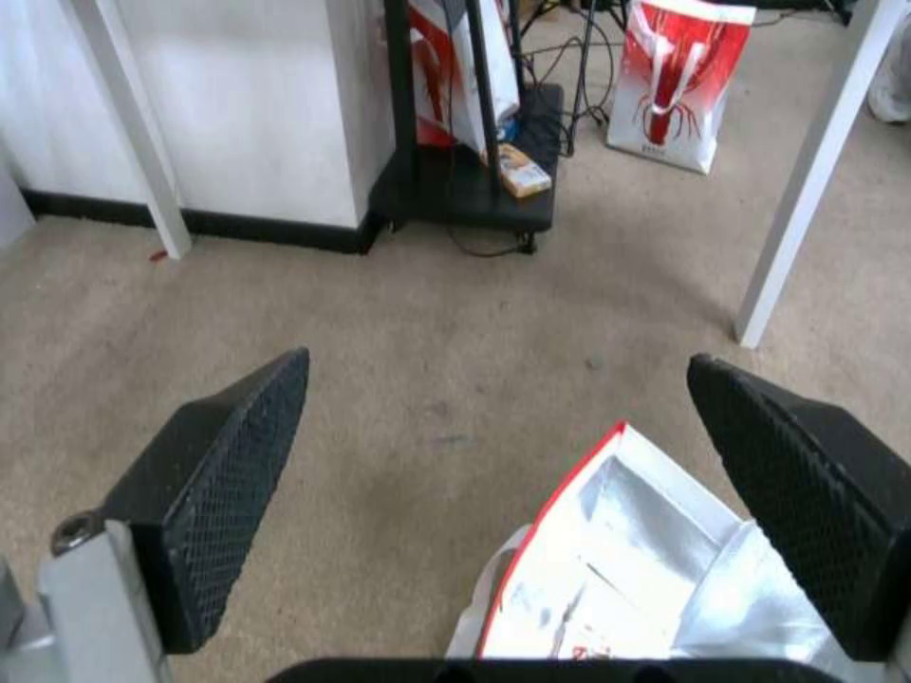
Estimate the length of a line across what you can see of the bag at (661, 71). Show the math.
Real size ~ 25.6 cm
Edges: (622, 60), (726, 90)
Size in pixels = sqrt((726 - 622)**2 + (90 - 60)**2) = 108 px
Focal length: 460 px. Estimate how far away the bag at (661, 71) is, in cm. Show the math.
Distance = focal length * real size / size in pixels = 460 * 25.6 / 108 = 109.0 cm
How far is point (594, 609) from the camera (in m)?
0.46
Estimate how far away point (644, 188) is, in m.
1.17
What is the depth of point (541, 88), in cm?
137.4
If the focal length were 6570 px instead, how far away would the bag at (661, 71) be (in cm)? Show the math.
Distance = focal length * real size / size in pixels = 6570 * 25.6 / 108 = 1557.3 cm
